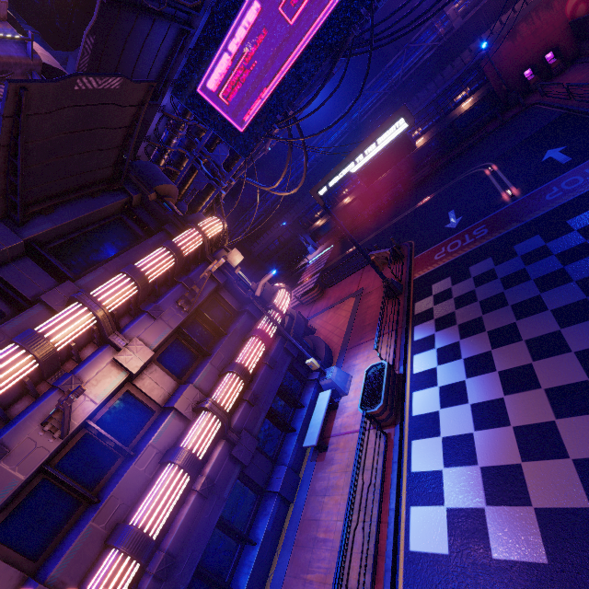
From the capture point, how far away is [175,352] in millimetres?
10625

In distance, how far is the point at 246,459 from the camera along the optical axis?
977 centimetres

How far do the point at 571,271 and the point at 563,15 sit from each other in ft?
94.9

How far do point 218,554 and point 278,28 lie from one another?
61.1ft

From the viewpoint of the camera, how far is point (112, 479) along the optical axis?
761 cm

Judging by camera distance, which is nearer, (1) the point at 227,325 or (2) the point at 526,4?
(1) the point at 227,325

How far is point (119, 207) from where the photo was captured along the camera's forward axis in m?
11.2

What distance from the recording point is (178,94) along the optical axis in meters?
13.8

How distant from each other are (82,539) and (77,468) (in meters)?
1.62

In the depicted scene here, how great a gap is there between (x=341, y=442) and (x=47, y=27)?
3601 inches

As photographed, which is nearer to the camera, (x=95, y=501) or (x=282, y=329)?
(x=95, y=501)

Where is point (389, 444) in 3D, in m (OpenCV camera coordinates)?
(2.99, 4.73, 9.25)

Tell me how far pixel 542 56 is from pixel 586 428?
3375 centimetres

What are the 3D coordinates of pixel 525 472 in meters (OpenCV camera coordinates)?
(5.09, 3.93, 6.50)

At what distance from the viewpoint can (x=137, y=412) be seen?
8977 millimetres

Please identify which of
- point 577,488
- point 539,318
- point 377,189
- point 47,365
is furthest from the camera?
point 377,189

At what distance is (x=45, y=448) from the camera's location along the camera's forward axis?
6781 millimetres

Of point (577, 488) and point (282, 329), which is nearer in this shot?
point (577, 488)

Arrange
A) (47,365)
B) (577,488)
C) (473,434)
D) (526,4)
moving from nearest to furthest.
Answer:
1. (577,488)
2. (47,365)
3. (473,434)
4. (526,4)

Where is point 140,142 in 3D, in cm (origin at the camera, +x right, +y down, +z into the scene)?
(-836, -826, 1598)

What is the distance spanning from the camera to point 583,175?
12.8 m

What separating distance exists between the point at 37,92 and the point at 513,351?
13632 millimetres

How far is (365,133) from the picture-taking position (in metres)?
33.0
